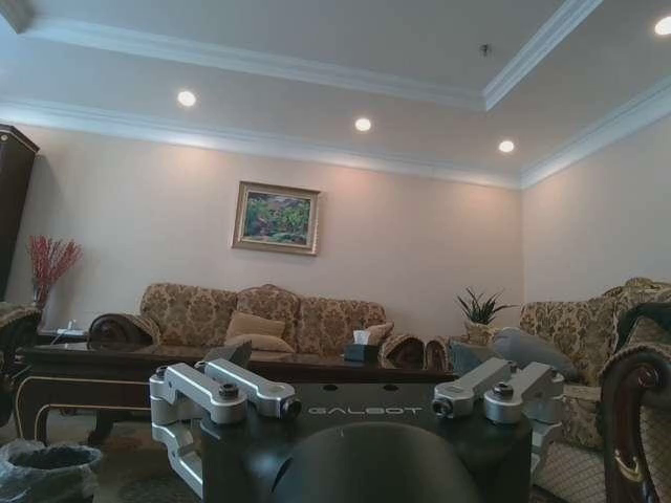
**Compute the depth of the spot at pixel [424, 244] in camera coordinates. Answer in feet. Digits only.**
13.7

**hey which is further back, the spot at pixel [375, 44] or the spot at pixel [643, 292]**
spot at pixel [375, 44]

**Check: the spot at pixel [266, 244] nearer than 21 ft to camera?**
Yep

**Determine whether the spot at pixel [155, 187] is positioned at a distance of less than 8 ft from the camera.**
Nope

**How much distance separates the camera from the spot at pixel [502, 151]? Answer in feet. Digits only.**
13.4

